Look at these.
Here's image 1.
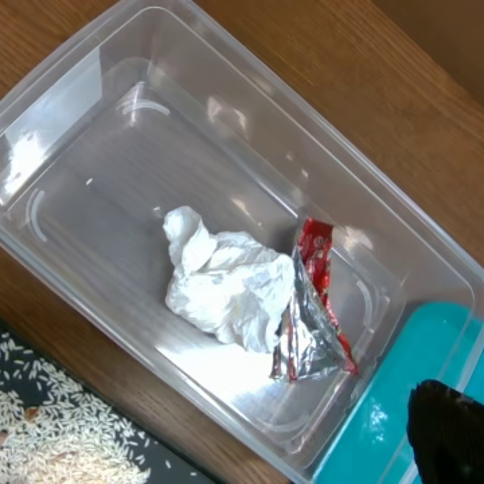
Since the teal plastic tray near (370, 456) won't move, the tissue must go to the right in the image to meet it.
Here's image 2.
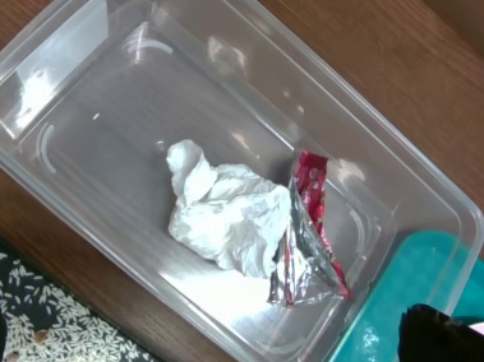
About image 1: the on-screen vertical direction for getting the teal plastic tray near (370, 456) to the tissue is up
